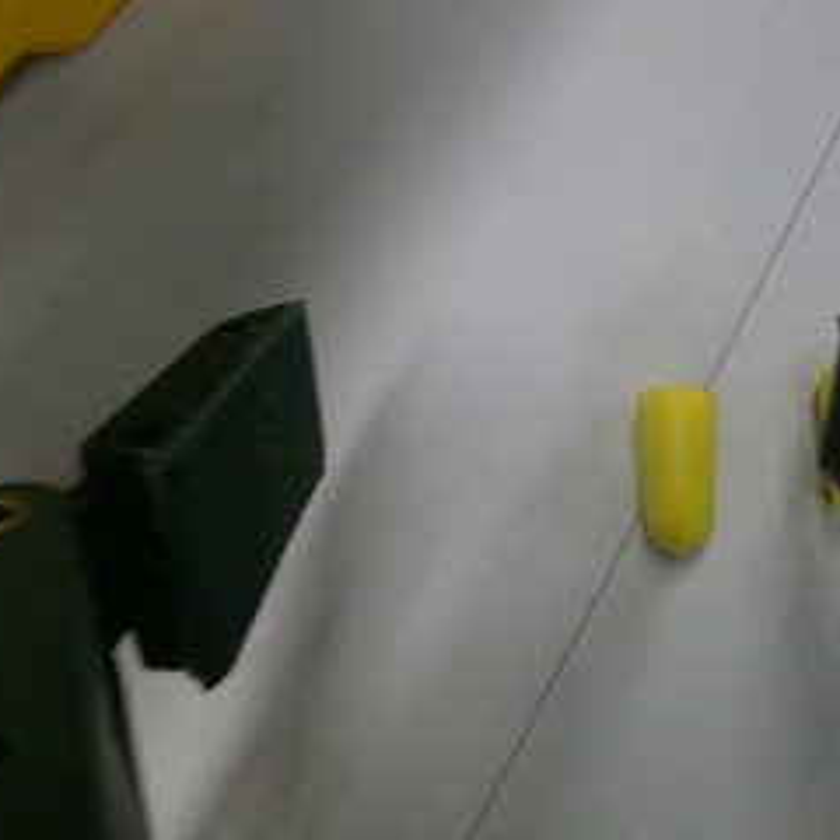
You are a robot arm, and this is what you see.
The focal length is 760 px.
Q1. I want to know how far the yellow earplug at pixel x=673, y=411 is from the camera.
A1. 115 millimetres

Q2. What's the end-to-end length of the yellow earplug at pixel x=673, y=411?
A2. 25 millimetres

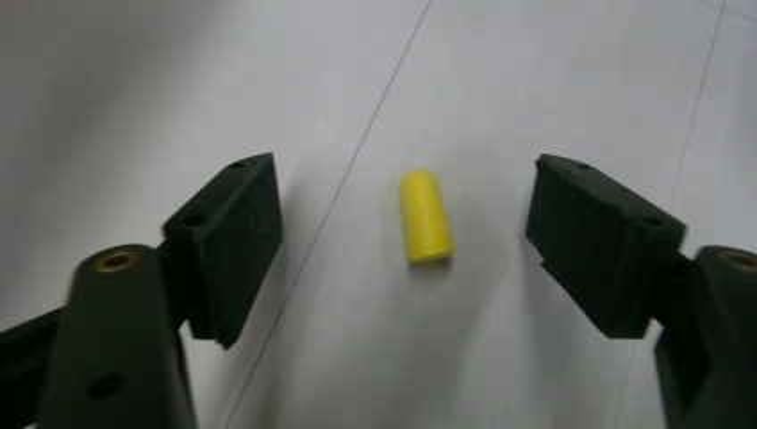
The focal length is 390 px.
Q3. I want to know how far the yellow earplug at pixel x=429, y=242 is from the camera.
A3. 98 millimetres

